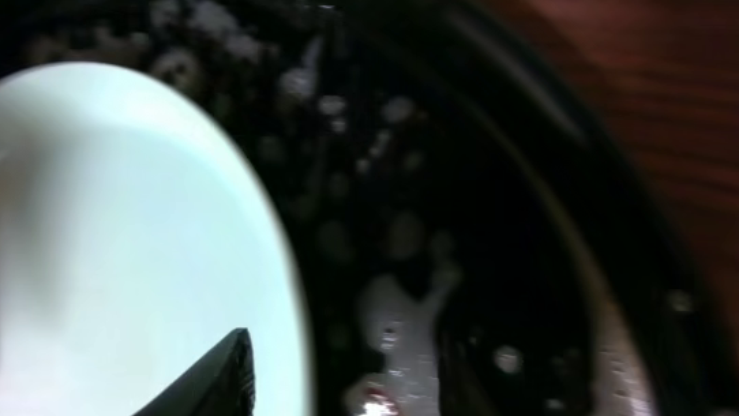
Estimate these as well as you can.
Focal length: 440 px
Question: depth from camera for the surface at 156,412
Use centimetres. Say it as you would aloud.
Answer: Six centimetres

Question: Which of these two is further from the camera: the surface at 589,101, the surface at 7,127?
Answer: The surface at 7,127

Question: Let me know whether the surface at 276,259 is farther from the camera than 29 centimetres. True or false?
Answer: False

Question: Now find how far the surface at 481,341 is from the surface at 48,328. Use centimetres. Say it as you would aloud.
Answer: Fifteen centimetres

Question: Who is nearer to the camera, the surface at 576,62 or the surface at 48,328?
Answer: The surface at 576,62

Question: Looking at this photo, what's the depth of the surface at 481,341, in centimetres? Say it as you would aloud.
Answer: Thirteen centimetres

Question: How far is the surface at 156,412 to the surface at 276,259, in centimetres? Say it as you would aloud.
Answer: Eight centimetres

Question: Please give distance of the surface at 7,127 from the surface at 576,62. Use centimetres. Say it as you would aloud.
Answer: Nineteen centimetres

